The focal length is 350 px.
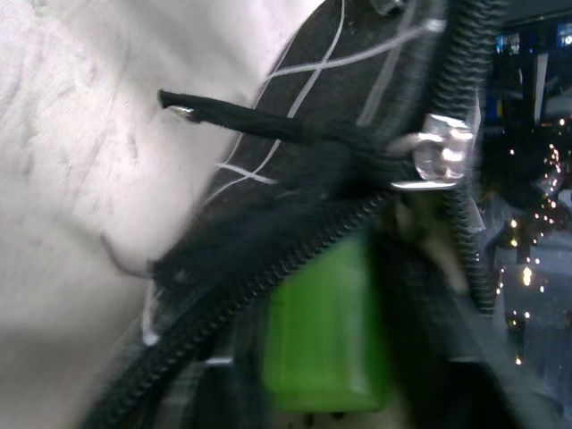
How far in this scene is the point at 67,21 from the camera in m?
0.138

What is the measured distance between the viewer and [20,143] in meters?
0.128

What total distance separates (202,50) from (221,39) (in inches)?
0.71

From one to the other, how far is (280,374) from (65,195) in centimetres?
11.7

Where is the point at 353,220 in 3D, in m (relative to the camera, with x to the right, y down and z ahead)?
(0.012, 0.001, 0.060)

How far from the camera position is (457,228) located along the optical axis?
0.208 feet

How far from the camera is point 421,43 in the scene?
61mm

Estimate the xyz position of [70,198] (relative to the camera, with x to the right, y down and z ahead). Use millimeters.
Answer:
(-87, -8, 143)

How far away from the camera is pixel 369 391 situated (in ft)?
0.239

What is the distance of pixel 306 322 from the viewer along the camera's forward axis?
0.078 metres

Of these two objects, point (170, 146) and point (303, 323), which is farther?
point (170, 146)

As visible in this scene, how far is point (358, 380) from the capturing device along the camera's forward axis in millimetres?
73

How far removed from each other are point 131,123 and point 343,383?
0.145 meters

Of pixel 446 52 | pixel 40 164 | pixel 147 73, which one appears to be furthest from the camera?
pixel 147 73

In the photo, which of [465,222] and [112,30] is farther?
[112,30]

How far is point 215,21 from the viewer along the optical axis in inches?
7.90

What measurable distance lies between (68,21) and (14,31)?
0.021 m

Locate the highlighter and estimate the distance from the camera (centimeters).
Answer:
(323,338), 7.6 centimeters
